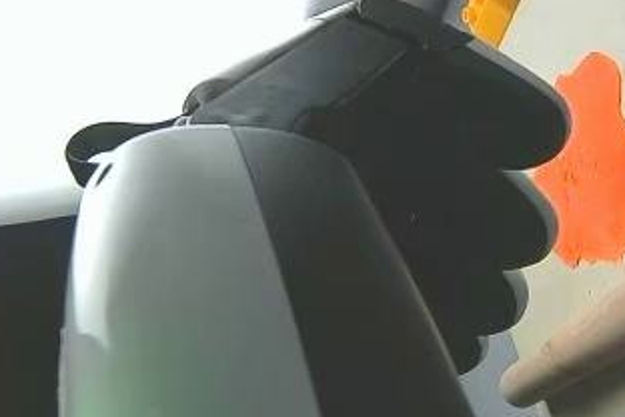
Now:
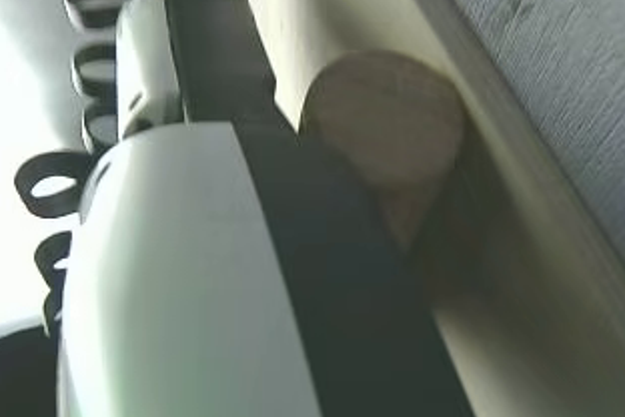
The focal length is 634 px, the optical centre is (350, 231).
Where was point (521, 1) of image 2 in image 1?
out of view
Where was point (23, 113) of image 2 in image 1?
out of view
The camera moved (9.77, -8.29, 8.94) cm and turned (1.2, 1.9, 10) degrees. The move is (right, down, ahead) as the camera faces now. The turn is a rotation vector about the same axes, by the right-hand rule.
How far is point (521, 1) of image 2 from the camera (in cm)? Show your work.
Match in image 1: out of view, so can't triangulate
Depth ~ 9.1 cm
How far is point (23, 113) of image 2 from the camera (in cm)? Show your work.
Match in image 1: out of view, so can't triangulate
Depth ~ 34.1 cm
